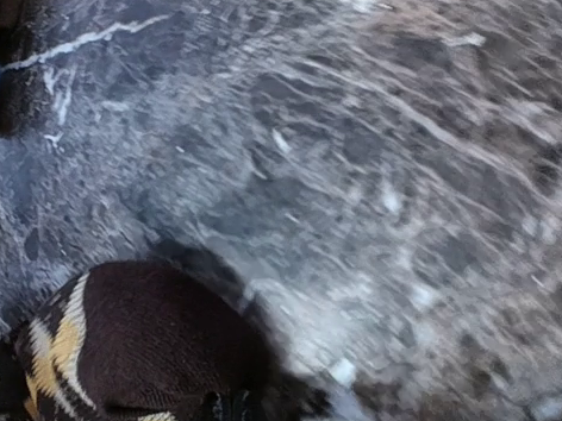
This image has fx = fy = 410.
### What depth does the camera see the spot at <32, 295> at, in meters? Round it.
approximately 0.16 meters

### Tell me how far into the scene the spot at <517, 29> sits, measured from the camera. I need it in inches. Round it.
approximately 3 inches

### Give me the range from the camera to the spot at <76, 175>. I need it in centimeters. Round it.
approximately 15 centimeters

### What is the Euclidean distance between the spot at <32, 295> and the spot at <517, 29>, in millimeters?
approximately 204 millimeters

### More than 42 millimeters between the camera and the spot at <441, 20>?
yes

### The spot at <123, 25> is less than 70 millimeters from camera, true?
no

